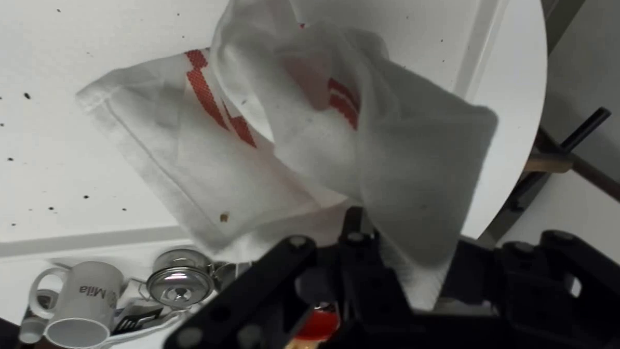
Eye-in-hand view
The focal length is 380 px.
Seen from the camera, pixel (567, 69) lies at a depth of 114.1 cm.
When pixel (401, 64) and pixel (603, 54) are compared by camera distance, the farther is pixel (603, 54).
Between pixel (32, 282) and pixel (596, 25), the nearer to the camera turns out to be pixel (32, 282).
